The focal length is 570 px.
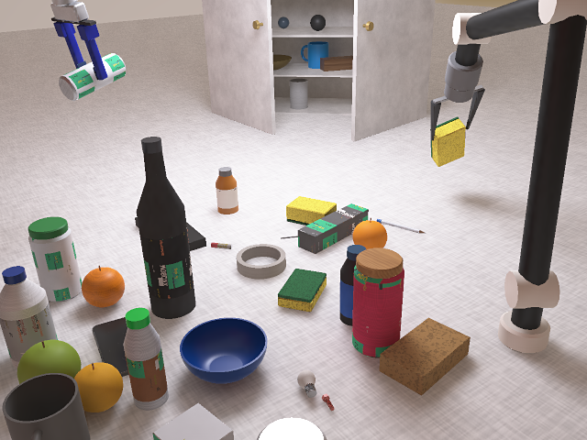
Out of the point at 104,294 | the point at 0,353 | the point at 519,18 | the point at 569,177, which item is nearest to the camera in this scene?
the point at 519,18

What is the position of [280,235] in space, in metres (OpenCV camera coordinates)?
(-0.029, 0.033, 1.228)

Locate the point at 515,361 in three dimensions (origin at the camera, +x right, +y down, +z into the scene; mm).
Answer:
(327, 209, 839)

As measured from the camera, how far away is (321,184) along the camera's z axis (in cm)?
148.3

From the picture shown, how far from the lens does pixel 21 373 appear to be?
75.8 cm

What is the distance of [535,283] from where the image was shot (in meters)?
0.82

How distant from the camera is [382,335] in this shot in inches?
32.65

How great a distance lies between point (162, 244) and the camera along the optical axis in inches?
35.31

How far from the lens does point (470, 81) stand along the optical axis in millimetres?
1120

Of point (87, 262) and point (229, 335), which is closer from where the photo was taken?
point (229, 335)

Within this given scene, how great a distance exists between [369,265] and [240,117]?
131.3 centimetres

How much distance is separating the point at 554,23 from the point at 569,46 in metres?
0.03

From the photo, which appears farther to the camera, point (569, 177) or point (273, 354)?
point (569, 177)

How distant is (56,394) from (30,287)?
177 mm

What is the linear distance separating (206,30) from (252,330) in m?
1.45

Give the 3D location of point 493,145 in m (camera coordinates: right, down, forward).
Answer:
(0.611, -0.228, 1.738)

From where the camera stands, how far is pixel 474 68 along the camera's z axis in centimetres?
110.0

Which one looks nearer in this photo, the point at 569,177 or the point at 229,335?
the point at 229,335

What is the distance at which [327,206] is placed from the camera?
4.136ft

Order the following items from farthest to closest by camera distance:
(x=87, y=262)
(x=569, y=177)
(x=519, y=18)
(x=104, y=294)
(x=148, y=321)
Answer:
1. (x=569, y=177)
2. (x=87, y=262)
3. (x=104, y=294)
4. (x=519, y=18)
5. (x=148, y=321)

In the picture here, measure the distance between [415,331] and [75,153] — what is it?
130.1 centimetres

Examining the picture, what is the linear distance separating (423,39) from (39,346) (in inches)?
61.12

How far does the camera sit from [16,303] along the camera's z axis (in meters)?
0.81
